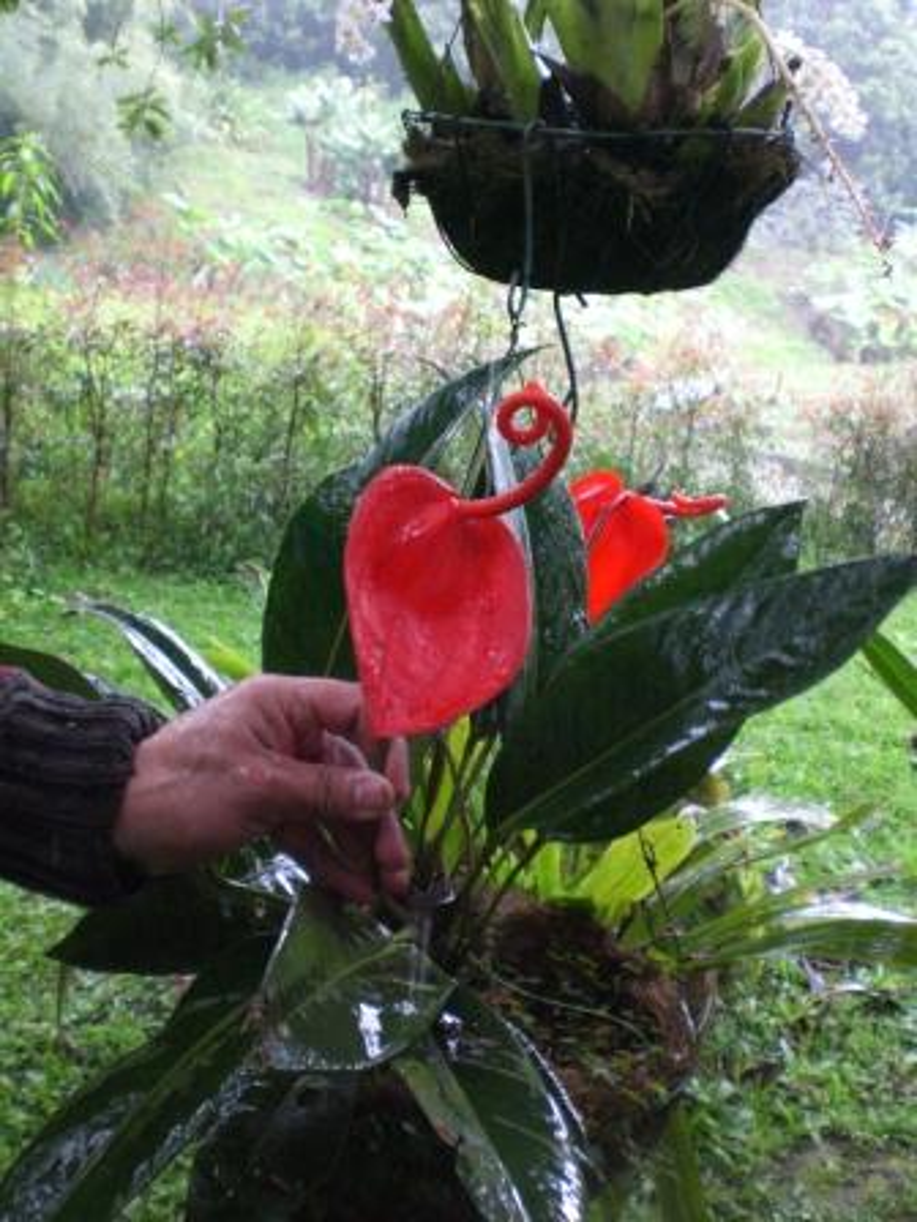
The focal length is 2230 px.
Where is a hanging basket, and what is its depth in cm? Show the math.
Location: (593, 200)
Edges: (394, 192), (770, 203)
Apparent size = sqrt((770 - 394)^2 + (203 - 192)^2) = 376 px
Physical size ≈ 25.0 cm
Distance = focal length * physical size / apparent size = 2230 * 25.0 / 376 = 148.3 cm
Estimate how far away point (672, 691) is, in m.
1.311
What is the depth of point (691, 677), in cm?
130.2
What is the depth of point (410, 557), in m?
1.197
